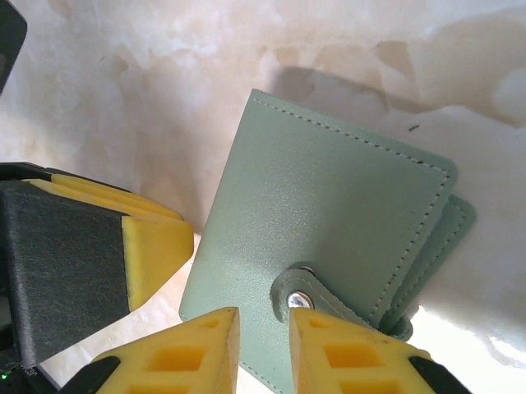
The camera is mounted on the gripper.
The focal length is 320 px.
- L/R of the card holder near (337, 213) w.r.t. gripper: right
- the card holder ahead of fingertips along the gripper's axis (cm): 1.9
